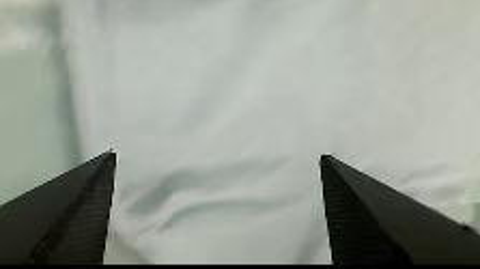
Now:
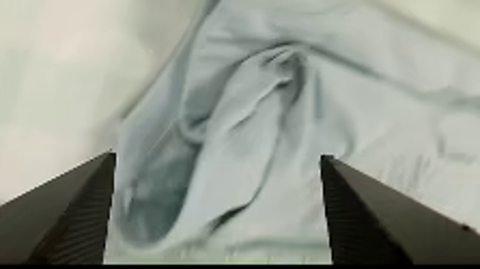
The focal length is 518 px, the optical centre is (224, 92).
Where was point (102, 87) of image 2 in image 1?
out of view
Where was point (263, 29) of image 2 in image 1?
out of view
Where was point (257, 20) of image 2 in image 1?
out of view
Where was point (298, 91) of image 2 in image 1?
out of view
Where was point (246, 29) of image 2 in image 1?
out of view
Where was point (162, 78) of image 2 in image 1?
out of view
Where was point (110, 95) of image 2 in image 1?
out of view
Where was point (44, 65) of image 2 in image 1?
out of view
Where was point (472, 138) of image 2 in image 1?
out of view
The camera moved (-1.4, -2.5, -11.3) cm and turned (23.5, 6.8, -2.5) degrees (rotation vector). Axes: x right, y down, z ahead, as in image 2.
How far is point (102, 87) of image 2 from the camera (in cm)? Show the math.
Same point in image 1: out of view, so can't triangulate
Depth ~ 28.0 cm
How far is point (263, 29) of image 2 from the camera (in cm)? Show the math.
Same point in image 1: out of view, so can't triangulate
Depth ~ 31.9 cm
